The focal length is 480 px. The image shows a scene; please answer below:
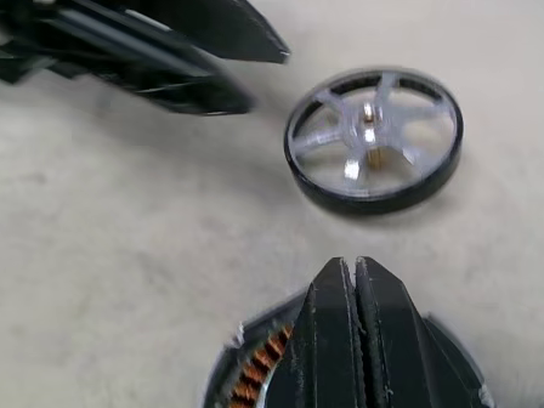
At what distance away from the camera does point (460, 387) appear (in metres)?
0.06

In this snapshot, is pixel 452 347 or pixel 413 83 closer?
pixel 452 347

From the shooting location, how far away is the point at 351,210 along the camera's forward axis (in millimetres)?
155

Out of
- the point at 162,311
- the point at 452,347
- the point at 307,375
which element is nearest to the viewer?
the point at 307,375

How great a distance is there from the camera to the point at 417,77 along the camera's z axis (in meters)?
0.18

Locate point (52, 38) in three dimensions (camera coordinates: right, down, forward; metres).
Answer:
(-0.069, -0.053, 0.155)

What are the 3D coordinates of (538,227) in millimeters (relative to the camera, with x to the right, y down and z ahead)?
(96, 8, 167)

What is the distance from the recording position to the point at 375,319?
0.07 metres

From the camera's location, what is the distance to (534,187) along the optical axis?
17.8 cm

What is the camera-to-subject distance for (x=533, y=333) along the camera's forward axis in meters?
0.14

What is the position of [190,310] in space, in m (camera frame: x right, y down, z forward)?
(-0.024, 0.032, 0.145)

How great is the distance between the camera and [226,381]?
4.66 inches

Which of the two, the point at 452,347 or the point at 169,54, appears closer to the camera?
the point at 452,347

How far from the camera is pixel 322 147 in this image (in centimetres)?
18.3

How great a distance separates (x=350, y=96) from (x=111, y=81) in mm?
86

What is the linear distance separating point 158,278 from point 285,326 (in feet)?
0.15

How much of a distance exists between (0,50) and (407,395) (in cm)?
17.1

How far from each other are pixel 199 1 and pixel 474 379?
0.16 metres

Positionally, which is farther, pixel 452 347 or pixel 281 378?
pixel 452 347

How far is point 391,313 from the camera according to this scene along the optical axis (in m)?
0.07

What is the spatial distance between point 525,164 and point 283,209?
100 mm

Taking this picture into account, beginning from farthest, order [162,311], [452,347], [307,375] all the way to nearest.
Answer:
[162,311] → [452,347] → [307,375]

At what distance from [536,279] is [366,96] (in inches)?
3.46
